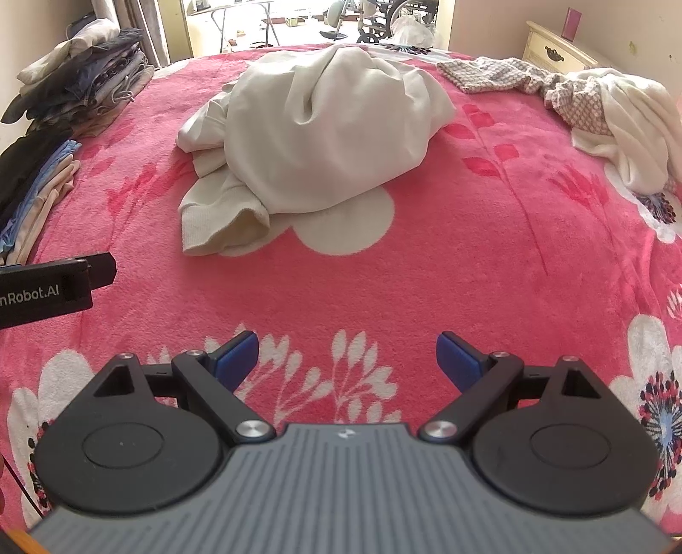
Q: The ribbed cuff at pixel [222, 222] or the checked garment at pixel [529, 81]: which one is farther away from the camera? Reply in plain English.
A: the checked garment
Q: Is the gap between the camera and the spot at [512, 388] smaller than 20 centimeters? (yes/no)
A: yes
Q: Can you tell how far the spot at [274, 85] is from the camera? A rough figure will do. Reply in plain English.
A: It's roughly 26 centimeters from the lens.
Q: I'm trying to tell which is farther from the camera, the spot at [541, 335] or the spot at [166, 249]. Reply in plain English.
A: The spot at [166, 249] is the more distant one.
